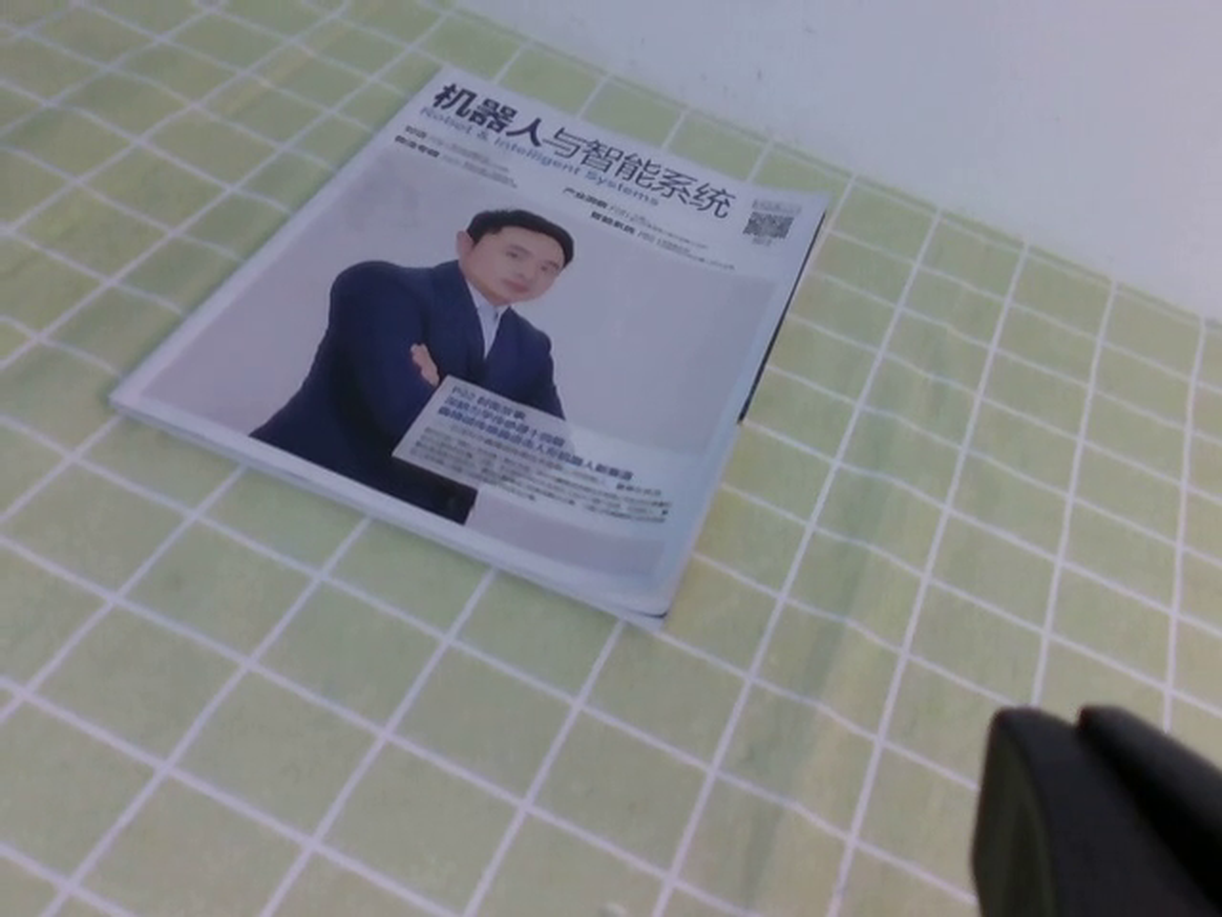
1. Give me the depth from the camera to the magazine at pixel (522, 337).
48.7 cm.
